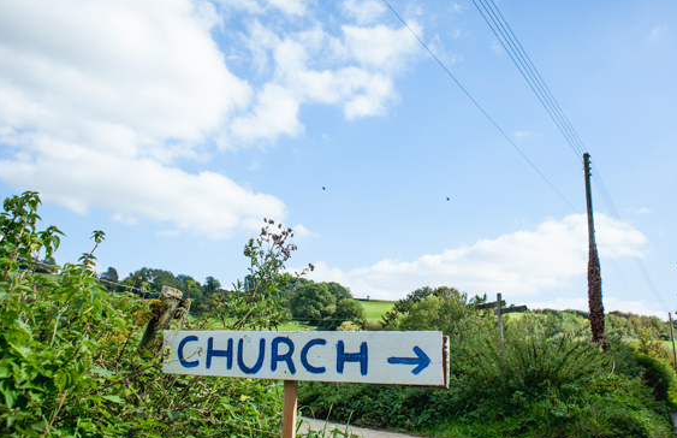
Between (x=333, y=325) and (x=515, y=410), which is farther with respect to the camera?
(x=333, y=325)

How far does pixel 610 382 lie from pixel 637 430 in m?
1.82

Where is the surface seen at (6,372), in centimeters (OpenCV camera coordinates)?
(-126, 58, 161)

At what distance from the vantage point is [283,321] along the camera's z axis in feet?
13.8

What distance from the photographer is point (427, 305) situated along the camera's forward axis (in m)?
19.2

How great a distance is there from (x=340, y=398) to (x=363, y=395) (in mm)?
548

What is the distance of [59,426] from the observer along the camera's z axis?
2104 mm

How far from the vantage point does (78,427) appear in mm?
2118

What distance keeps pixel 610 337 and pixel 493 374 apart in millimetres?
9267

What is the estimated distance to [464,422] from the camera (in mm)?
8343

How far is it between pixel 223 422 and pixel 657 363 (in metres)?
23.0

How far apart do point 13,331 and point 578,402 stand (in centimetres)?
869

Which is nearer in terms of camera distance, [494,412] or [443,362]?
[443,362]

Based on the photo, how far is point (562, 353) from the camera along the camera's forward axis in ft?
27.7

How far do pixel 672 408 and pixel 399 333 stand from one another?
23880 mm

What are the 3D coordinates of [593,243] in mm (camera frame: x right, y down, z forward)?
(9022, 885, 15403)

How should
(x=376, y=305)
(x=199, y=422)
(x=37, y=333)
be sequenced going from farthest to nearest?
(x=376, y=305), (x=199, y=422), (x=37, y=333)

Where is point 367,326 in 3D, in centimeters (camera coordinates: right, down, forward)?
(170, 638, 2548)

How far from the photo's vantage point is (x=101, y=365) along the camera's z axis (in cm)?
273

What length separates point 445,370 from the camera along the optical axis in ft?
8.30

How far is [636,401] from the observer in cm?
874

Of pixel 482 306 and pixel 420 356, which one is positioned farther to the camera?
pixel 482 306

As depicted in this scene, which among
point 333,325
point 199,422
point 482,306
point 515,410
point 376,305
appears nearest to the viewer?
point 199,422
